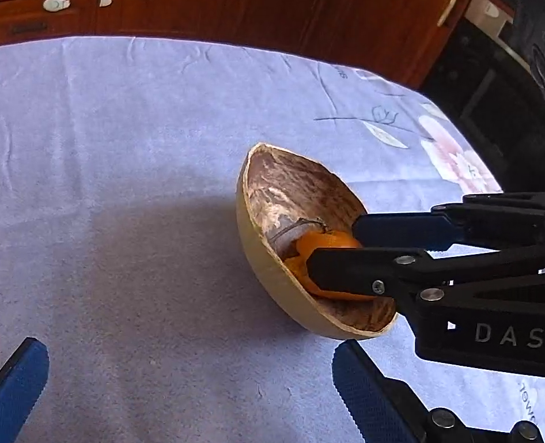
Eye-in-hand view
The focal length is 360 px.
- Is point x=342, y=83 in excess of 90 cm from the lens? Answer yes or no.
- no
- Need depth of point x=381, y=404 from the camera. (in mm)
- 83 mm
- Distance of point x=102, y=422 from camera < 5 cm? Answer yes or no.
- no
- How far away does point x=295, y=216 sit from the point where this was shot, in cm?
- 19.0 cm
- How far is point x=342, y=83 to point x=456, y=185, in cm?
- 16.1 cm
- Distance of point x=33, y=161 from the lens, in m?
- 0.162 m
